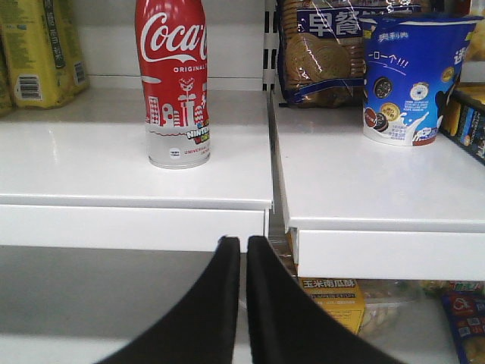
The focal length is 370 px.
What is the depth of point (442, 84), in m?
0.317
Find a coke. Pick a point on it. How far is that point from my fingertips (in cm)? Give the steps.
Where the fingertips would meet: pixel (243, 265), depth ~ 12.0 cm
Coke: pixel (170, 30), depth ~ 25.6 cm
Ahead = object depth - fingertip depth = 25.6 - 12.0 = 13.6 cm
Right of the fingertips ~ -4.9 cm
Down from the fingertips ~ -12.6 cm
Straight-line distance = sqrt(ahead**2 + right**2 + down**2) = sqrt(13.6**2 + (-4.9)**2 + (-12.6)**2) = 19.2 cm
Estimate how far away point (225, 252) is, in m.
0.103
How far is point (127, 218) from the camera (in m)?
0.249
